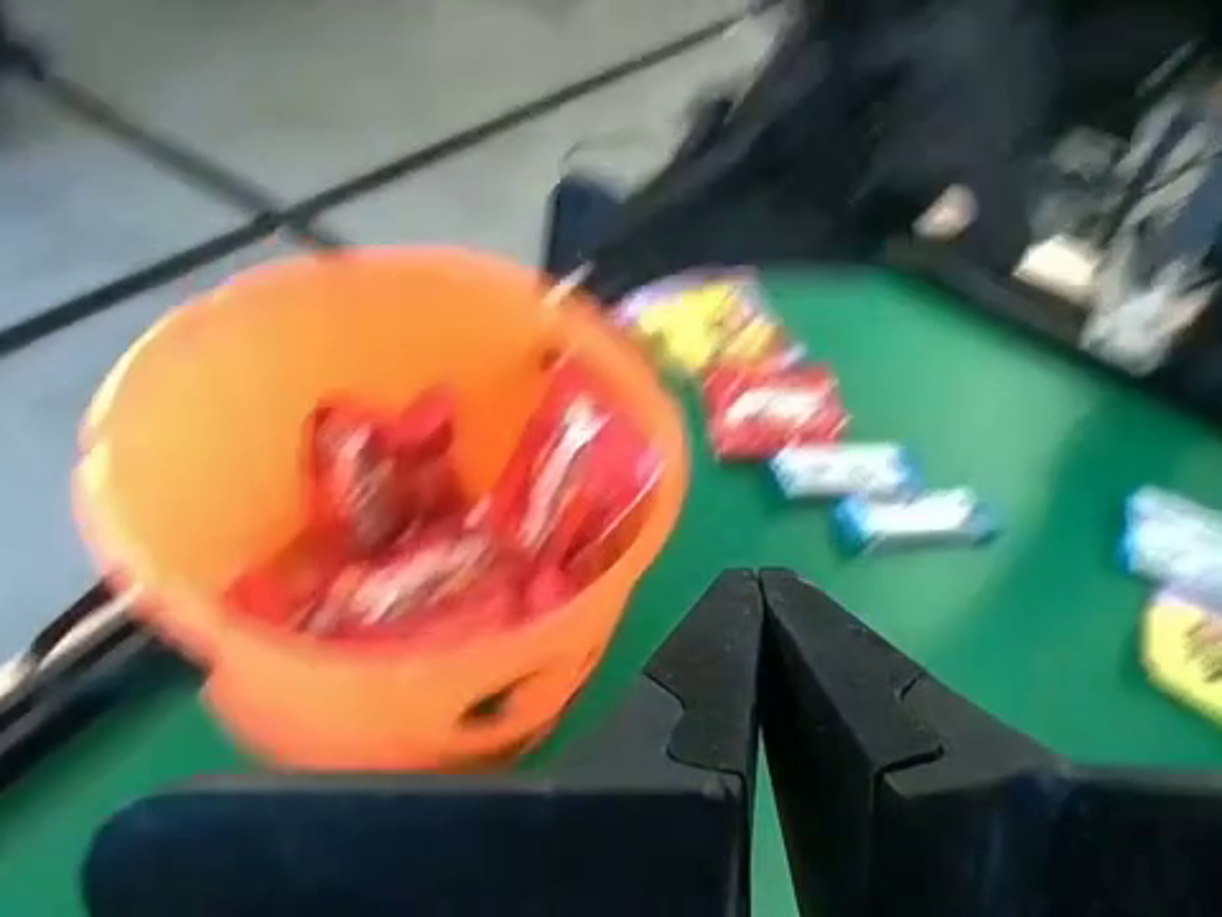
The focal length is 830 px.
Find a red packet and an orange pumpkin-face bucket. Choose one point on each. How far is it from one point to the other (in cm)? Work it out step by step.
Red packet: pixel (775, 408), depth ≈ 48.7 cm
Orange pumpkin-face bucket: pixel (367, 322), depth ≈ 32.1 cm
Difference across the image ≈ 17.7 cm
Depth difference = 48.7 - 32.1 = 16.6 cm
Total distance = sqrt(difference across the image^2 + depth difference^2) = sqrt(17.7^2 + 16.6^2) = 24.3 cm
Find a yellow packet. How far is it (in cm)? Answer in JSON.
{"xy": [1200, 648], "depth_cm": 42.8}
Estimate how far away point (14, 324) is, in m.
1.584
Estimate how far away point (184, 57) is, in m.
2.455
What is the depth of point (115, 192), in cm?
193.5
